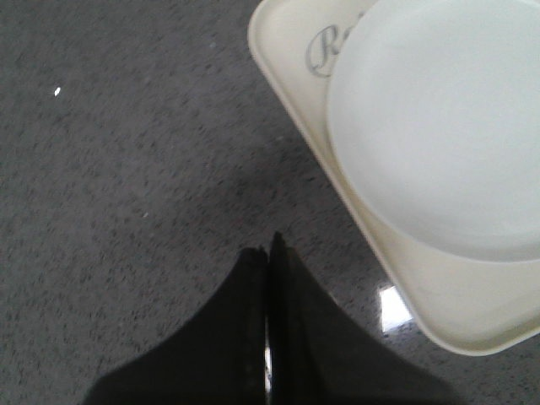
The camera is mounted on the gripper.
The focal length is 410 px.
Relative to the camera, the spot at pixel column 425, row 229 sits at a depth of 25.6cm.
Taking depth into account, the spot at pixel column 123, row 315 and the spot at pixel column 425, row 229 are 21.2cm apart.
Comparing how far the spot at pixel column 484, row 271 and the spot at pixel column 123, row 315 are from the camera, the farther is the spot at pixel column 123, row 315.
The depth of the spot at pixel column 299, row 50 is 28.7cm.
